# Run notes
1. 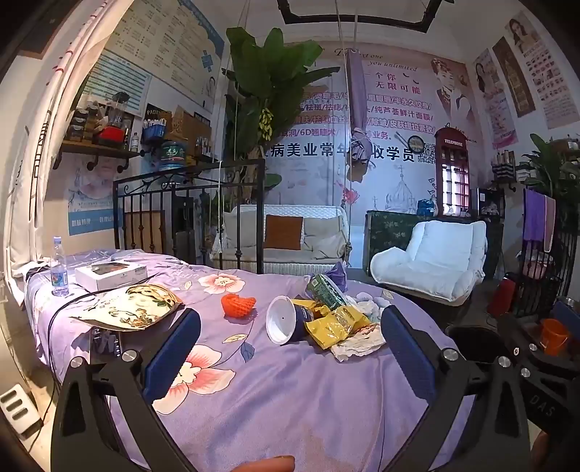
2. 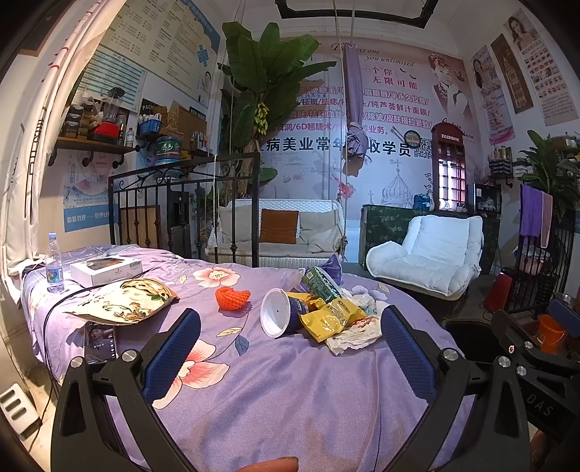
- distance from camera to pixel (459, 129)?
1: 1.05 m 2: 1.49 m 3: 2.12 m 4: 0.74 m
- 3: 2.12 m
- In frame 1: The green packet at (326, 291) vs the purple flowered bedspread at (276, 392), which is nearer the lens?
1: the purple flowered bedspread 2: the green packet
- 1: the purple flowered bedspread
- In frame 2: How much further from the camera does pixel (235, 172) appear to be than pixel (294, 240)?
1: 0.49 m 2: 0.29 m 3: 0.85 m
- 1: 0.49 m
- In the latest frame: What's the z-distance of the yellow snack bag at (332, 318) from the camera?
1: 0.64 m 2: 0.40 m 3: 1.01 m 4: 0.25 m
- 2: 0.40 m
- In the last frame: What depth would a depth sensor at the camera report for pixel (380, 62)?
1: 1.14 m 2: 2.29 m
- 2: 2.29 m
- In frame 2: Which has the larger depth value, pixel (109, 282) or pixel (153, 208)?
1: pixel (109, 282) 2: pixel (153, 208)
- 2: pixel (153, 208)
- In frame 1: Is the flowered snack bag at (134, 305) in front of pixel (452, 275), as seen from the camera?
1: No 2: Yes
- 2: Yes
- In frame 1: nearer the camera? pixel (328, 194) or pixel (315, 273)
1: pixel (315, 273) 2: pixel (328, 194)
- 1: pixel (315, 273)
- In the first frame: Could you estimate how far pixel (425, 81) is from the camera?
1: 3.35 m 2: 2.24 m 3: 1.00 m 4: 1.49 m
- 2: 2.24 m
